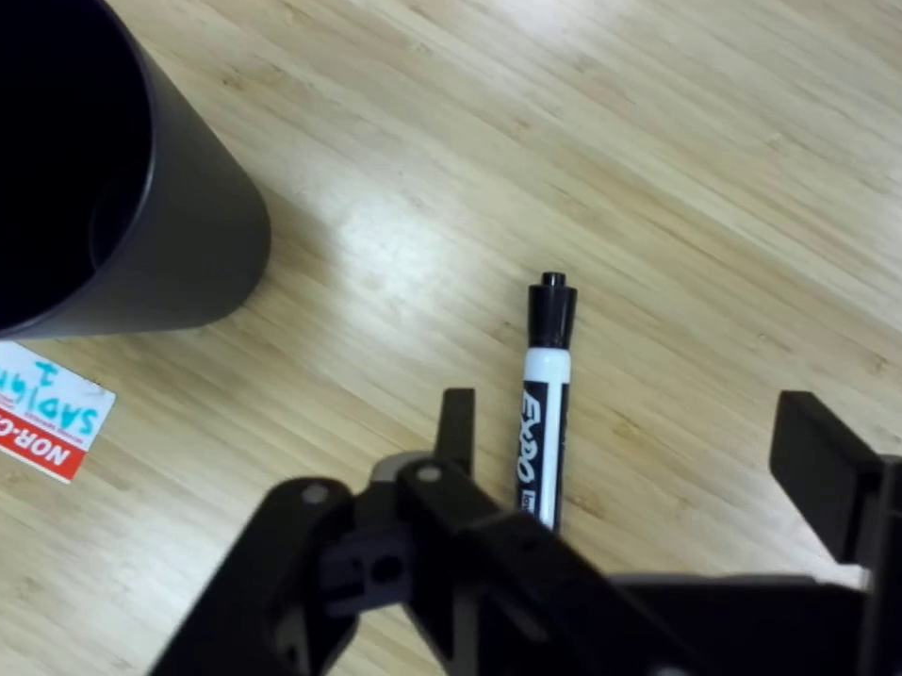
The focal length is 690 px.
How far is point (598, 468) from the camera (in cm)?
27.3
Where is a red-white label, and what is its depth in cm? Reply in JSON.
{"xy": [32, 410], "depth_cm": 26.8}
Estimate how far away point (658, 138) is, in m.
0.277
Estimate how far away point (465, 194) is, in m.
0.274
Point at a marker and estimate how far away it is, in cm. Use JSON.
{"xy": [551, 297], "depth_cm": 25.5}
